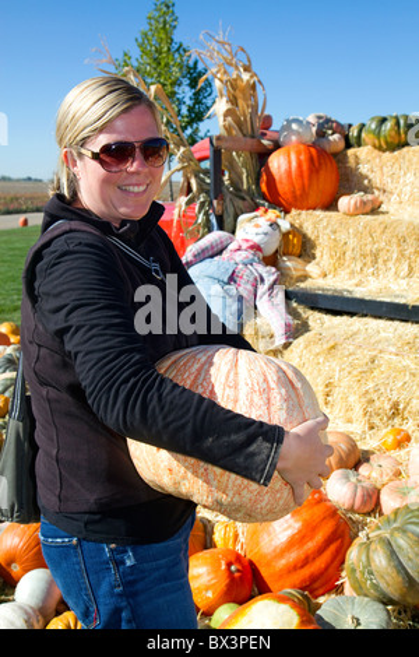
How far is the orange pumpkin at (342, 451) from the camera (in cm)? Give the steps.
Edges: (331, 430), (331, 472)
True size ≈ 28.4 cm
Apparent size = 472 - 430 = 42 px
Focal length ≈ 540 px
Distance from the camera = focal length * true size / apparent size = 540 * 28.4 / 42 = 365.1 cm
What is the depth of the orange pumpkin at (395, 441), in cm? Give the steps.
Edges: (380, 440), (411, 439)
True size ≈ 22.4 cm
Apparent size = sqrt((411 - 380)^2 + (440 - 439)^2) = 31 px
Distance from the camera = focal length * true size / apparent size = 540 * 22.4 / 31 = 390.2 cm
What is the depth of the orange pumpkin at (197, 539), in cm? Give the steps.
Edges: (197, 516), (196, 553)
True size ≈ 20.8 cm
Apparent size = sqrt((197 - 196)^2 + (553 - 516)^2) = 37 px
Distance from the camera = focal length * true size / apparent size = 540 * 20.8 / 37 = 303.6 cm
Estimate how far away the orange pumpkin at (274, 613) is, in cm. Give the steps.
Edges: (219, 626), (318, 626)
True size ≈ 35.2 cm
Apparent size = 318 - 219 = 99 px
Distance from the camera = focal length * true size / apparent size = 540 * 35.2 / 99 = 192.0 cm
